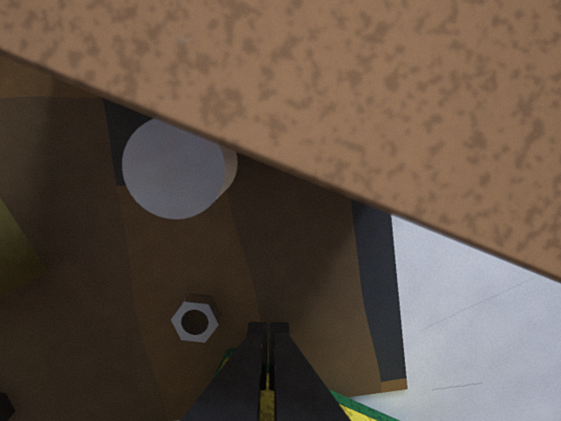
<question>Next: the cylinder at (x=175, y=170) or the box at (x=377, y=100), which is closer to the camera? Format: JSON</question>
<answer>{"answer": "box"}</answer>
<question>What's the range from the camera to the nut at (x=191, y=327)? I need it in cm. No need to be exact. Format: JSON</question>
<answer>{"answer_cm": 15}</answer>
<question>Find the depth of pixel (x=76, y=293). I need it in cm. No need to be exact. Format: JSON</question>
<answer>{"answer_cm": 15}</answer>
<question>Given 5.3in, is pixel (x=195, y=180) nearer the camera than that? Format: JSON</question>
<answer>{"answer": true}</answer>
